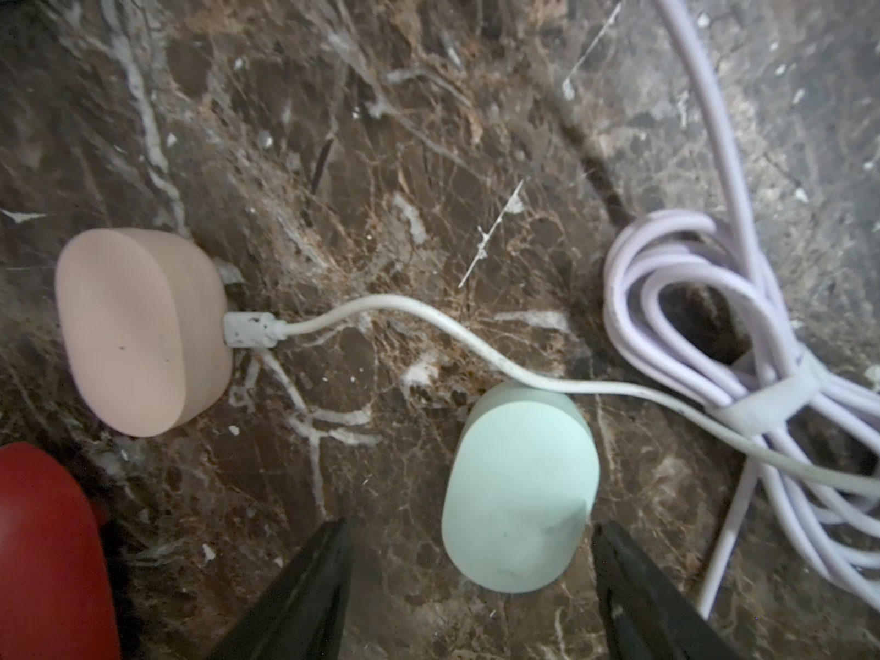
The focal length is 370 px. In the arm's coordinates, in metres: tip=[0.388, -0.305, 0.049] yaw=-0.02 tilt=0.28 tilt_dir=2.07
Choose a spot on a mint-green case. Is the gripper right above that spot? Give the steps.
Mint-green case: at (517, 484)
Where the gripper would land: (475, 511)
Offset right in the picture ≈ 0.012 m
Offset up in the picture ≈ 0.009 m
Picture right, in the arm's axes = (cos(yaw), sin(yaw)) = (cos(-0.02), sin(-0.02)) = (1.000, -0.020)
Picture up, in the arm's axes = (-sin(yaw), cos(yaw)) = (0.020, 1.000)
Move = offset right × picture right + offset up × picture up = 0.012 × (1.000, -0.020) + 0.009 × (0.020, 1.000) = (0.012, 0.009) m
Goal = tip + move = (0.388, -0.305) + (0.012, 0.009) = (0.400, -0.296) m
Distance to move = √(0.012² + 0.009²) = 0.015 m
Lined up (within 0.02 m)? 0.015 < 0.02, so yes
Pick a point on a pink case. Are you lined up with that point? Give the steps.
Pink case: at (140, 332)
Where the gripper would land: (475, 511)
Offset right in the picture ≈ -0.097 m
Offset up in the picture ≈ 0.047 m
Picture right, in the arm's axes = (cos(yaw), sin(yaw)) = (cos(-0.02), sin(-0.02)) = (1.000, -0.020)
Picture up, in the arm's axes = (-sin(yaw), cos(yaw)) = (0.020, 1.000)
Move = offset right × picture right + offset up × picture up = -0.097 × (1.000, -0.020) + 0.047 × (0.020, 1.000) = (-0.096, 0.049) m
Goal = tip + move = (0.388, -0.305) + (-0.096, 0.049) = (0.292, -0.256) m
Distance to move = √((-0.096)² + 0.049²) = 0.108 m
Lined up (within 0.02 m)? 0.108 ≥ 0.02, so no
